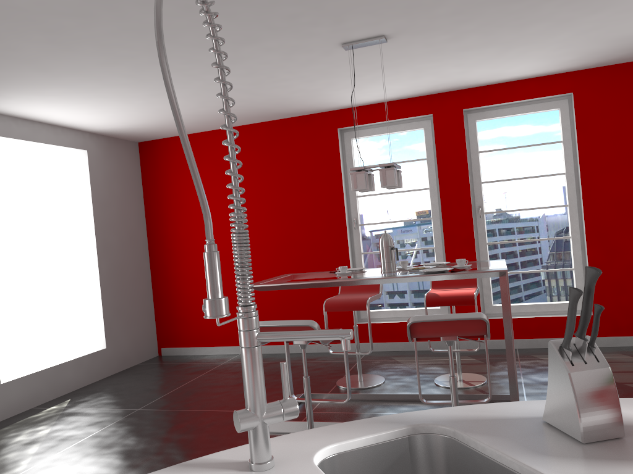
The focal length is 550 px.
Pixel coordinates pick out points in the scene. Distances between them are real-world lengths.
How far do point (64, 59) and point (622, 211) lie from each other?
4.79m

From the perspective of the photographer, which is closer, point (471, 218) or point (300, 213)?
point (471, 218)

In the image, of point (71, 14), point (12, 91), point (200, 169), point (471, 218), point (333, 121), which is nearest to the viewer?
point (71, 14)

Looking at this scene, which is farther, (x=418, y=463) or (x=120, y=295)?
(x=120, y=295)

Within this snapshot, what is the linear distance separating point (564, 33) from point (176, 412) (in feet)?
13.5

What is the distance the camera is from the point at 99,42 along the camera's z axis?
336 centimetres

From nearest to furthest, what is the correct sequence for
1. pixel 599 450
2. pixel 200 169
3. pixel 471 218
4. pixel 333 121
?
pixel 599 450
pixel 471 218
pixel 333 121
pixel 200 169

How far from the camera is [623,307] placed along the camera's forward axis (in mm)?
5074

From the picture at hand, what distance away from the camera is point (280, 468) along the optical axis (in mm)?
1035

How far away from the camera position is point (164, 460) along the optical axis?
3.39m

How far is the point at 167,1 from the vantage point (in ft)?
9.46

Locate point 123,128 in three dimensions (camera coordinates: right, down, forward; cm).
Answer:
(-204, -115, 578)

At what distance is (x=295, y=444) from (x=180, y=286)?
5606mm

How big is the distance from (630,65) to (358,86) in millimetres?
2476

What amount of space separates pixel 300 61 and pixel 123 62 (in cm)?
125

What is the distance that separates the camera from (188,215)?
6.45 meters

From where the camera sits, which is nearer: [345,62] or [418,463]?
[418,463]

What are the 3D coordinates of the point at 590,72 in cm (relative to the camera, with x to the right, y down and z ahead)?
(254, -153, 508)

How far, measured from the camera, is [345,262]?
5883 mm

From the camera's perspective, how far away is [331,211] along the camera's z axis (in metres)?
5.91

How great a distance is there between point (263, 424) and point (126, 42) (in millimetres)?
3027

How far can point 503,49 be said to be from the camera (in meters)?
4.27

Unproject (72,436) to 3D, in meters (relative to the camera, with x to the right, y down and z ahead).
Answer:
(-1.78, 1.45, 3.98)
